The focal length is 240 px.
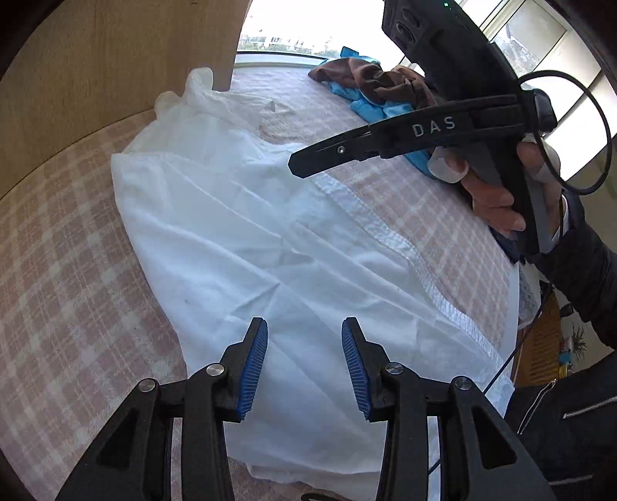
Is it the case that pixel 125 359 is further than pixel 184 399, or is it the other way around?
pixel 125 359

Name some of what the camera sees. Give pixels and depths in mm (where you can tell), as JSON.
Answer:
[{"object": "pink checked bedcover", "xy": [58, 270]}, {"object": "white shirt", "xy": [251, 239], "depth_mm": 163}]

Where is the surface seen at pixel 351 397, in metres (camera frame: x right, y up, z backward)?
(0.031, -0.090, -0.137)

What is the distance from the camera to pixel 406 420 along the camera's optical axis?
51 mm

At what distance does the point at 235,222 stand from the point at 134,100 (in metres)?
0.228

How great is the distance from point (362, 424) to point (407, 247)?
170 millimetres

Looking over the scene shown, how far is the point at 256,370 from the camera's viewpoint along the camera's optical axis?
9.2 centimetres

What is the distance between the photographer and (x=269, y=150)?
220 millimetres

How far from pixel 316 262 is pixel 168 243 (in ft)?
0.350

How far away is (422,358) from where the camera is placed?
6.94 inches

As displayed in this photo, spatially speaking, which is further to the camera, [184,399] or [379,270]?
[379,270]

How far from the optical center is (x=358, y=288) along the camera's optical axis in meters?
0.182

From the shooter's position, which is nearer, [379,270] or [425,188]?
[379,270]

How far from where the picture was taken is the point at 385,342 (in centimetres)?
16.9

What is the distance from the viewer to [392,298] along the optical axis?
191 millimetres

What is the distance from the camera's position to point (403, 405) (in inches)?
2.25

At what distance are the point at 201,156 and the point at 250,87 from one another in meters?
0.223

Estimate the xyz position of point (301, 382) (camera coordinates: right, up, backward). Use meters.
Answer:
(-0.002, -0.073, -0.132)
